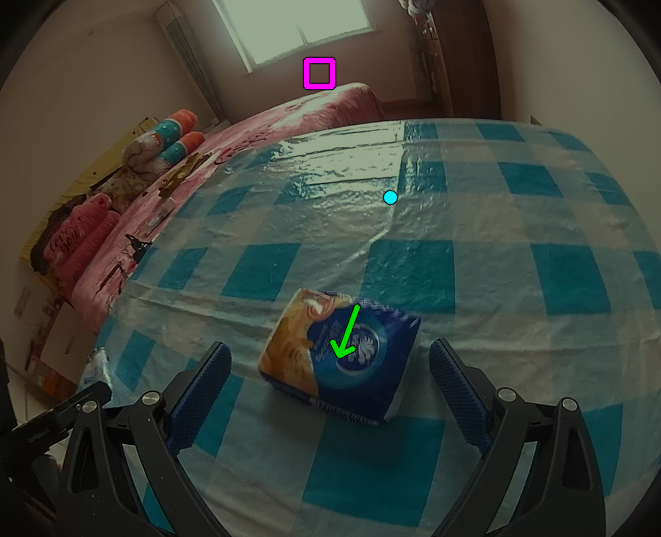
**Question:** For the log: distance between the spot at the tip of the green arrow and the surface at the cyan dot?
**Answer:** 14.1 cm

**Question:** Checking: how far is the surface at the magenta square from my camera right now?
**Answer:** 194.5 cm

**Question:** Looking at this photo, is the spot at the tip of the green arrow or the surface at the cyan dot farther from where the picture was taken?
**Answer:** The surface at the cyan dot

